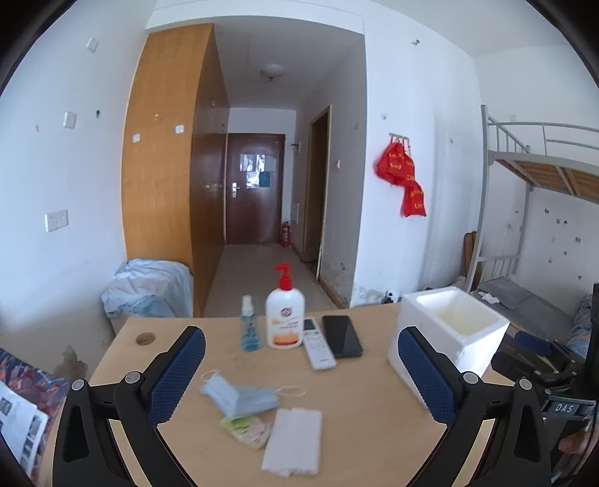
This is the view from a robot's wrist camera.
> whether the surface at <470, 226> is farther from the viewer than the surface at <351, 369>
yes
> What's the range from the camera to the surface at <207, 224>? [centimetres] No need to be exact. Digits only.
221
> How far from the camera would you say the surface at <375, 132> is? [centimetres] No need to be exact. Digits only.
150
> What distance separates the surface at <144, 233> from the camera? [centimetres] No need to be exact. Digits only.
144
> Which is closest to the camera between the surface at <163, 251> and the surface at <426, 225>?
surface at <163, 251>
